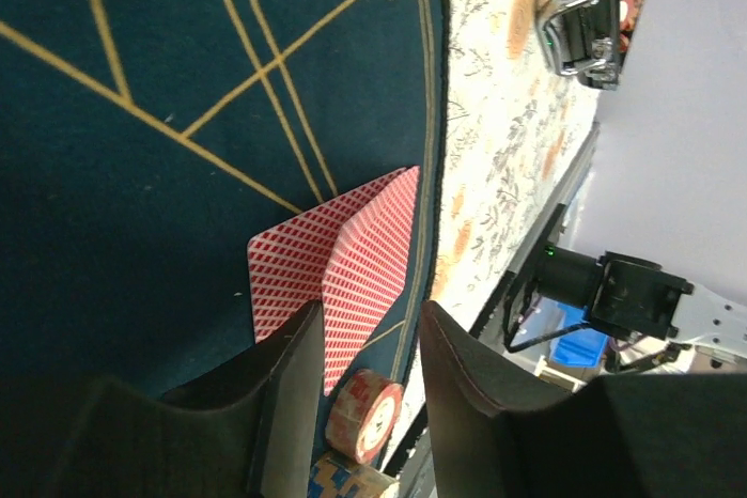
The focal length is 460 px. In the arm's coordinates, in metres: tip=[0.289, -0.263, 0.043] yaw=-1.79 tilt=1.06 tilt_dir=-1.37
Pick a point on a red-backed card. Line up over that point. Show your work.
Red-backed card: pixel (332, 257)
Where the gripper would land: (327, 287)
Error right in the picture ≈ 0.004 m
Error up in the picture ≈ 0.010 m
Picture right, in the arm's axes = (cos(yaw), sin(yaw)) = (cos(-1.79), sin(-1.79)) = (-0.217, -0.976)
Picture up, in the arm's axes = (-sin(yaw), cos(yaw)) = (0.976, -0.217)
Move = error right × picture right + error up × picture up = 0.004 × (-0.217, -0.976) + 0.010 × (0.976, -0.217) = (0.009, -0.006) m
Target = tip + move = (0.289, -0.263) + (0.009, -0.006) = (0.298, -0.269) m
Distance to move = √(0.009² + (-0.006)²) = 0.011 m
Already lined up (within 0.02 m)? 0.011 < 0.02, so yes
